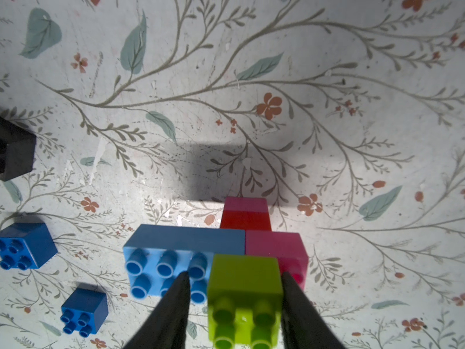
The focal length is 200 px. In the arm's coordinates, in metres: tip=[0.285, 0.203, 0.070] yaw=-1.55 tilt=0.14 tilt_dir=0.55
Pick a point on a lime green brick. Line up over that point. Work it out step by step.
Lime green brick: pixel (245, 281)
Going straight down, the gripper lands at: (238, 282)
Gap right in the image ≈ 0.003 m
Gap up in the image ≈ 0.011 m
Image right, in the arm's axes = (cos(yaw), sin(yaw)) = (cos(-1.55), sin(-1.55)) = (0.021, -1.000)
Image up, in the arm's axes = (-sin(yaw), cos(yaw)) = (1.000, 0.021)
Move = gap right · image right + gap up · image up = 0.003 · (0.021, -1.000) + 0.011 · (1.000, 0.021) = (0.011, -0.003) m
New position = tip + move = (0.285, 0.203) + (0.011, -0.003) = (0.296, 0.200) m
Distance to move = √(0.011² + (-0.003)²) = 0.011 m
Lined up before the move (within 0.02 m)? 0.011 < 0.02, so yes
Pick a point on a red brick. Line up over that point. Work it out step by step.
Red brick: pixel (245, 220)
Going straight down, the gripper lands at: (238, 282)
Gap right in the image ≈ 0.001 m
Gap up in the image ≈ 0.009 m
Image right, in the arm's axes = (cos(yaw), sin(yaw)) = (cos(-1.55), sin(-1.55)) = (0.021, -1.000)
Image up, in the arm's axes = (-sin(yaw), cos(yaw)) = (1.000, 0.021)
Move = gap right · image right + gap up · image up = 0.001 · (0.021, -1.000) + 0.009 · (1.000, 0.021) = (0.009, -0.001) m
New position = tip + move = (0.285, 0.203) + (0.009, -0.001) = (0.294, 0.202) m
Distance to move = √(0.009² + (-0.001)²) = 0.009 m
Lined up before the move (within 0.02 m)? 0.009 < 0.02, so yes
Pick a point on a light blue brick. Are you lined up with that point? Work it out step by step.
Light blue brick: pixel (162, 269)
Going straight down, the gripper lands at: (238, 282)
Gap right in the image ≈ -0.040 m
Gap up in the image ≈ 0.001 m
Image right, in the arm's axes = (cos(yaw), sin(yaw)) = (cos(-1.55), sin(-1.55)) = (0.021, -1.000)
Image up, in the arm's axes = (-sin(yaw), cos(yaw)) = (1.000, 0.021)
Move = gap right · image right + gap up · image up = -0.040 · (0.021, -1.000) + 0.001 · (1.000, 0.021) = (0.000, 0.040) m
New position = tip + move = (0.285, 0.203) + (0.000, 0.040) = (0.285, 0.243) m
Distance to move = √(0.000² + 0.040²) = 0.040 m
Lined up (within 0.02 m)? 0.040 ≥ 0.02, so no
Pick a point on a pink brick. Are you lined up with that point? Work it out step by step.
Pink brick: pixel (276, 248)
Going straight down, the gripper lands at: (238, 282)
Gap right in the image ≈ 0.019 m
Gap up in the image ≈ 0.009 m
Image right, in the arm's axes = (cos(yaw), sin(yaw)) = (cos(-1.55), sin(-1.55)) = (0.021, -1.000)
Image up, in the arm's axes = (-sin(yaw), cos(yaw)) = (1.000, 0.021)
Move = gap right · image right + gap up · image up = 0.019 · (0.021, -1.000) + 0.009 · (1.000, 0.021) = (0.009, -0.019) m
New position = tip + move = (0.285, 0.203) + (0.009, -0.019) = (0.294, 0.184) m
Distance to move = √(0.009² + (-0.019)²) = 0.021 m
Lined up (within 0.02 m)? 0.021 ≥ 0.02, so no
